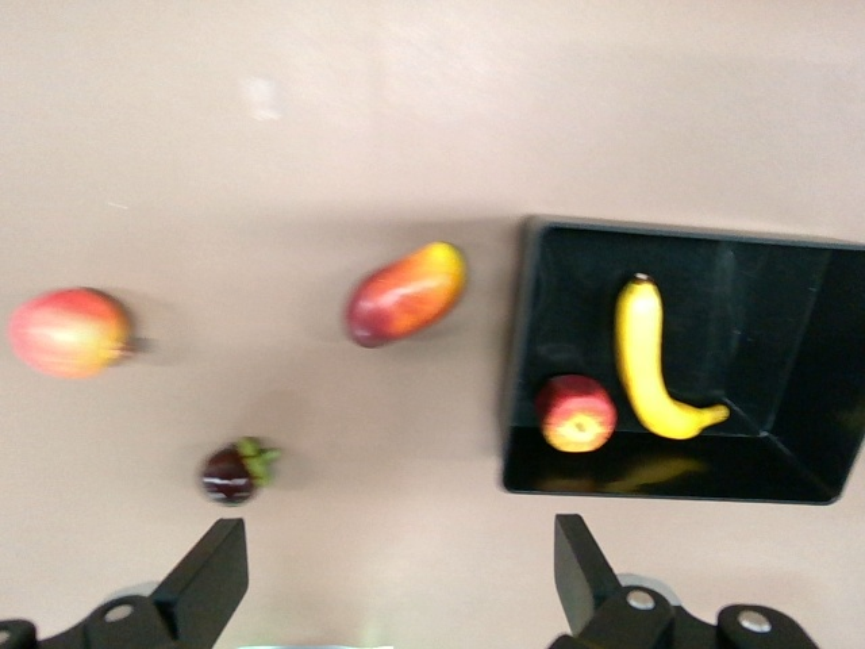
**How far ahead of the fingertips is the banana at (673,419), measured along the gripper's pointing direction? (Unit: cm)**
34.5 centimetres along the approach axis.

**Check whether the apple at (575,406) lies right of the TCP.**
yes

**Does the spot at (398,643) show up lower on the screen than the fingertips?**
Yes.

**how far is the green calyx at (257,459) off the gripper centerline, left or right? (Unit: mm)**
That's 173 millimetres to the left.

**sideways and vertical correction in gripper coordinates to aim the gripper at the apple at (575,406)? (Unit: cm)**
The in-plane displacement from the gripper axis to the apple at (575,406) amounts to 13.6 centimetres to the right and 3.4 centimetres down.

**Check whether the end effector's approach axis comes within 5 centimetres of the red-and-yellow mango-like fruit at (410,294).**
no

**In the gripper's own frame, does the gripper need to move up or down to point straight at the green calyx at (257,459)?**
It's down.

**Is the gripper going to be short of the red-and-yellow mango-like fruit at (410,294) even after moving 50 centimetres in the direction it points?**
no

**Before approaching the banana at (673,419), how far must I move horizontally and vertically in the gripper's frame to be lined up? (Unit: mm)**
Go 242 millimetres to the right and 56 millimetres down.

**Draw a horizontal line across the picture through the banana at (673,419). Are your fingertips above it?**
No.

